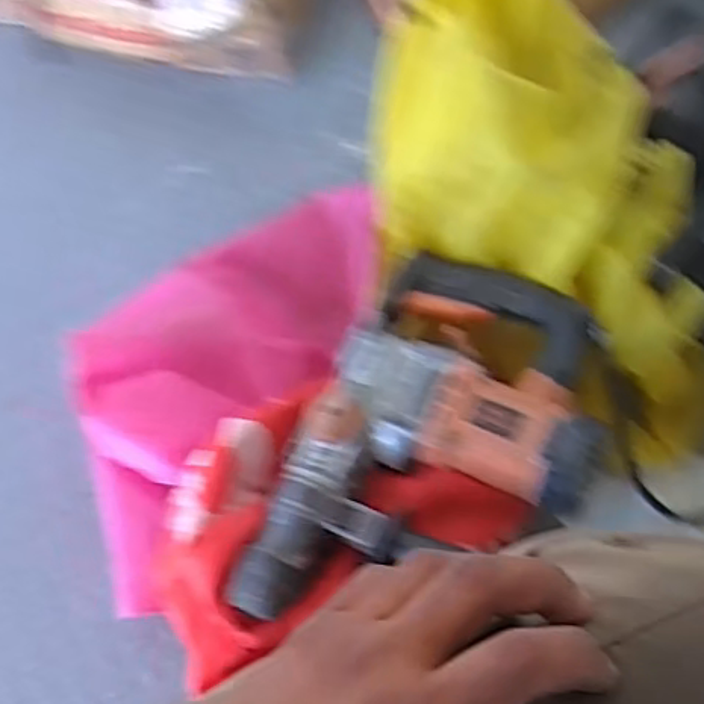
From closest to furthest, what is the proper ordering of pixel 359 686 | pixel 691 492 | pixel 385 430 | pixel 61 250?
pixel 359 686
pixel 385 430
pixel 691 492
pixel 61 250

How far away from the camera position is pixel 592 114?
0.67 m

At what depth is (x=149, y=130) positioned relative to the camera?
89.2 cm

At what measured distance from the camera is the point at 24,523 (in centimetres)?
78.6

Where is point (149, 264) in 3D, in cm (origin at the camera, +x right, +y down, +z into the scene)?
(-19.6, -8.2, 86.2)

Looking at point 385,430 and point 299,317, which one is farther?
point 299,317

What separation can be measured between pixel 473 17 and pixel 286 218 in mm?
242

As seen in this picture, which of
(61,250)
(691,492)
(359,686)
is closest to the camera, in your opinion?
(359,686)

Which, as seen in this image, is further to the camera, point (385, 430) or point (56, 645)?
point (56, 645)

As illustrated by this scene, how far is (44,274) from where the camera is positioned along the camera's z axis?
847mm

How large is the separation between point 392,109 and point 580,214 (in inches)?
8.13

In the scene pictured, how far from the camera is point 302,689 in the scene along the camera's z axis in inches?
11.25

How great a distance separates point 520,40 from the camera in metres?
0.70

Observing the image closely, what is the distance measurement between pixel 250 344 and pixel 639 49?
0.45 meters

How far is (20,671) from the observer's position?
74.7 cm

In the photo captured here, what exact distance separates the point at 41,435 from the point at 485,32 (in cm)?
52.6

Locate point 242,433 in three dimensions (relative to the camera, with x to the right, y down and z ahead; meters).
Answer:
(-0.084, 0.066, 0.669)

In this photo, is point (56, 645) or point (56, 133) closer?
point (56, 645)

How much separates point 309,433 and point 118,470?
19.4 centimetres

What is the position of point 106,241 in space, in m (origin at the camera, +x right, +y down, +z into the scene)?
(-0.236, -0.103, 0.862)

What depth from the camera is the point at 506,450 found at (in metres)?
0.62

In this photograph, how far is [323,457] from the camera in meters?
0.65

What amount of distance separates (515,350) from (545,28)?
25.7cm
